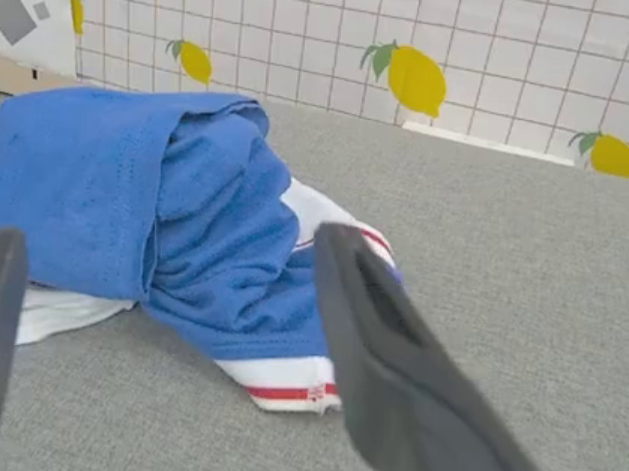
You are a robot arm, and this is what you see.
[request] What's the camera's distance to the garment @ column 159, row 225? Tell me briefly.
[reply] Depth: 0.305 m.
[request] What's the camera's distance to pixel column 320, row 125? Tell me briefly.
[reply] Depth: 0.547 m.
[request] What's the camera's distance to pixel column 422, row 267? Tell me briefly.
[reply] Depth: 0.394 m.
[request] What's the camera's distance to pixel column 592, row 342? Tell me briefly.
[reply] Depth: 0.363 m.
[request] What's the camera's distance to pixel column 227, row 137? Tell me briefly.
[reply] Depth: 0.318 m.
